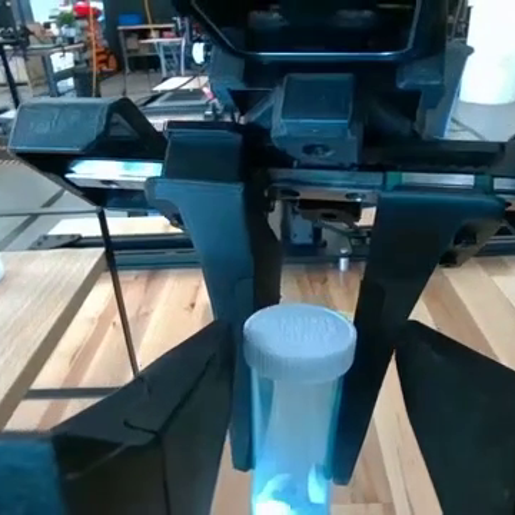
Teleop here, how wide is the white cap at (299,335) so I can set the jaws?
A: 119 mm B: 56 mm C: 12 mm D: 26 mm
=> D
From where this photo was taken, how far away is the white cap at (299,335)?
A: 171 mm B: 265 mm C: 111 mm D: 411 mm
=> C
